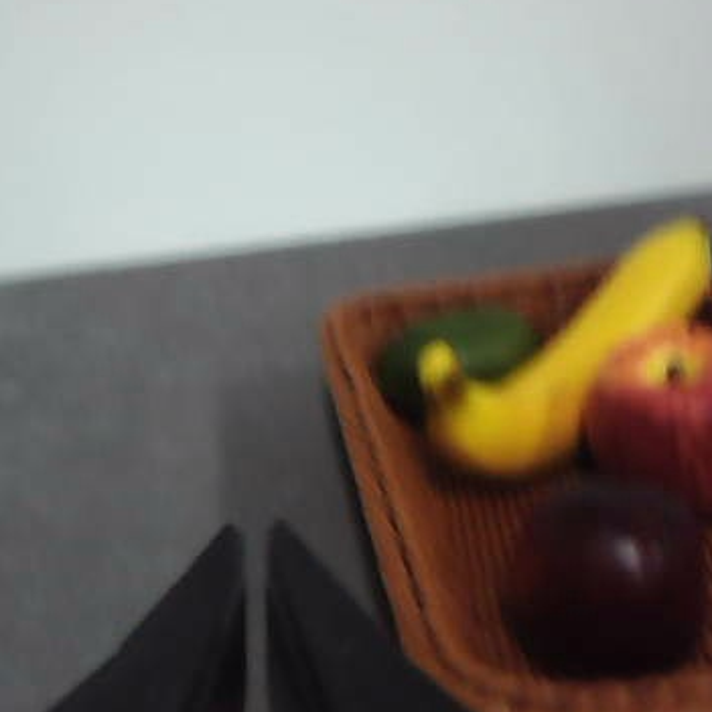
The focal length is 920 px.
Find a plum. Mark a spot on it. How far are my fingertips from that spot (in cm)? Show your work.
Where the fingertips would meet: at (264, 551), depth ≈ 12.3 cm
Plum: at (605, 575), depth ≈ 28.3 cm
Ahead = object depth − fingertip depth = 28.3 − 12.3 = 16.0 cm
Right of the fingertips ≈ 10.5 cm
Down from the fingertips ≈ 4.5 cm
Distance = √(ahead² + right² + down²) = √(16.0² + 10.5² + 4.5²) = 19.7 cm
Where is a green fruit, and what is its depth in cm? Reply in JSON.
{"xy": [489, 335], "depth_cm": 44.1}
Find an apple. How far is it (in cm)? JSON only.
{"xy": [680, 412], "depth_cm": 34.2}
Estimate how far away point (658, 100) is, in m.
0.73
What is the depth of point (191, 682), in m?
0.08
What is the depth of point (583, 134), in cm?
73.7
